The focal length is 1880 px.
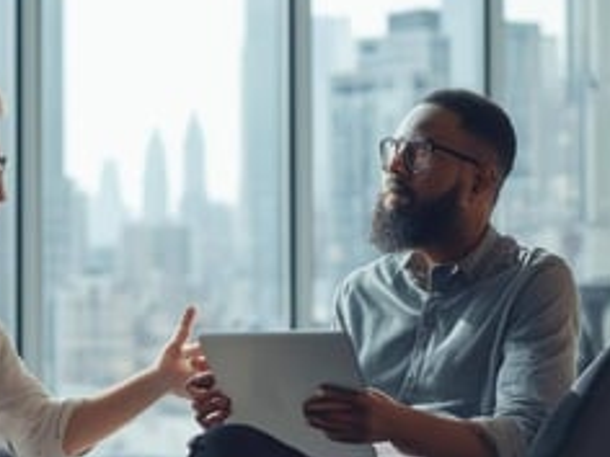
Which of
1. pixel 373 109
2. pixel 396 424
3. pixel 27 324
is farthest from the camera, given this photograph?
pixel 373 109

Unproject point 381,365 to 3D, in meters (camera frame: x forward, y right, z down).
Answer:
(3.01, 0.12, 0.22)

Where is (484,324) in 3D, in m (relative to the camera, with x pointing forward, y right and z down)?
(2.87, 0.27, 0.15)

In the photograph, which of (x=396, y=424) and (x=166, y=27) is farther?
(x=166, y=27)

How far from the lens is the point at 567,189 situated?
6.45 meters

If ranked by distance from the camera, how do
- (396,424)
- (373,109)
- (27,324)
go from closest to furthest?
(396,424) → (27,324) → (373,109)

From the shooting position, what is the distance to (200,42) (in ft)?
17.5

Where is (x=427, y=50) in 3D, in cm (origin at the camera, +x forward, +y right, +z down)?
(611, 40, -58)

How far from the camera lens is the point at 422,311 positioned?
2.99m

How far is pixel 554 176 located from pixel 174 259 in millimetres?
1573

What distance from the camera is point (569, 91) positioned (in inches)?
253

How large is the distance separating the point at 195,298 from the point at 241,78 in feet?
2.17

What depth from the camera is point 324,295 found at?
219 inches

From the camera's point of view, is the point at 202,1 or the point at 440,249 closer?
the point at 440,249

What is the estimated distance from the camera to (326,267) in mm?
5650

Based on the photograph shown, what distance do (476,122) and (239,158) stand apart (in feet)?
8.21

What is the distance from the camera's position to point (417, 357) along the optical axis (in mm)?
2960

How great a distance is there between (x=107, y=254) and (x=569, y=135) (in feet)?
6.32

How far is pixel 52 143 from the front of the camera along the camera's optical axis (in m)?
4.93

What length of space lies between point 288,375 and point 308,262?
289 centimetres

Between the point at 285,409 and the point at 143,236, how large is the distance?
9.30 feet

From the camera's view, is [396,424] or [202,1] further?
[202,1]

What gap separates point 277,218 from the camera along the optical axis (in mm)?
5501
